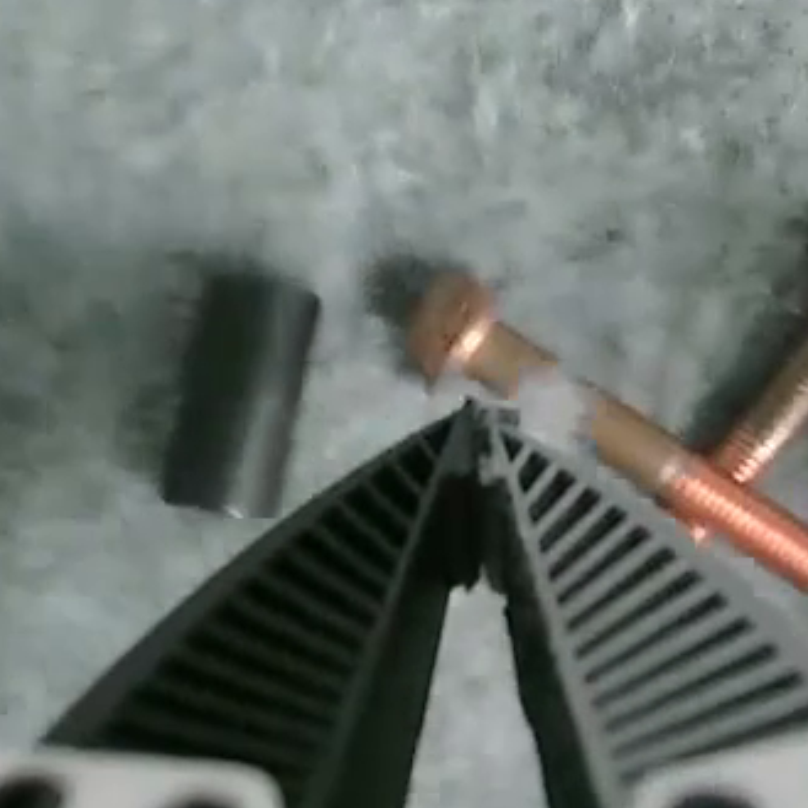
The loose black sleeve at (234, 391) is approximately 1.7 cm in width.
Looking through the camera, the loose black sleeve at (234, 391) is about 15.6 cm away.
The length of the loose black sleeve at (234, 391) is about 3.5 cm.
